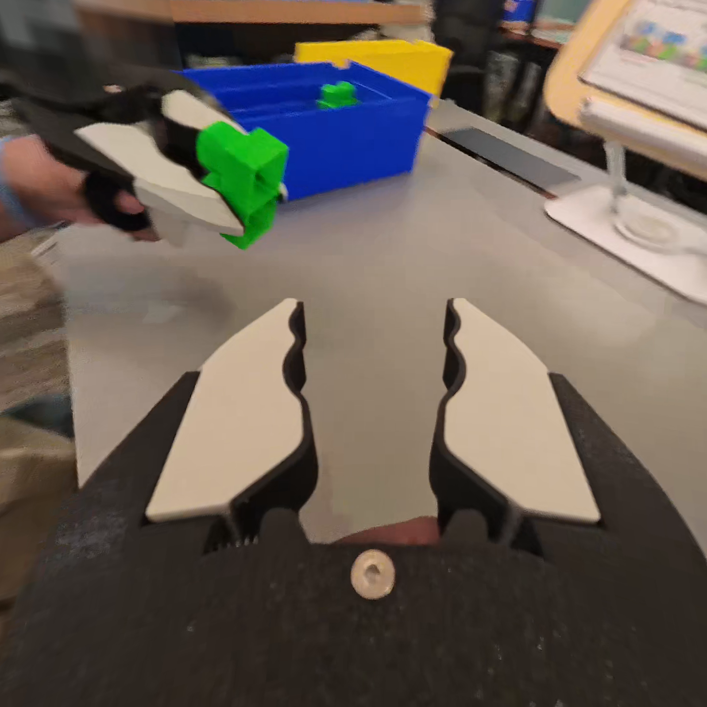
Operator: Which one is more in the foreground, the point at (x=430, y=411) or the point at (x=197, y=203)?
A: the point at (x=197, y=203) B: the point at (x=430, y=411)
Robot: A
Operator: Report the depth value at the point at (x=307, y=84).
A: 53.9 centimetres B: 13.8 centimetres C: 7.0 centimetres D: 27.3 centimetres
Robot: A
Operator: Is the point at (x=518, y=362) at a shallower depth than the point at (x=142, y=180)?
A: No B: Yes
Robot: B
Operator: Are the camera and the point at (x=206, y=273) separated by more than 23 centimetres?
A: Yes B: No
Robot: A
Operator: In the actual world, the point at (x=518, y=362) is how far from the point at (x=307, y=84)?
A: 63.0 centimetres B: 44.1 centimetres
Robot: A
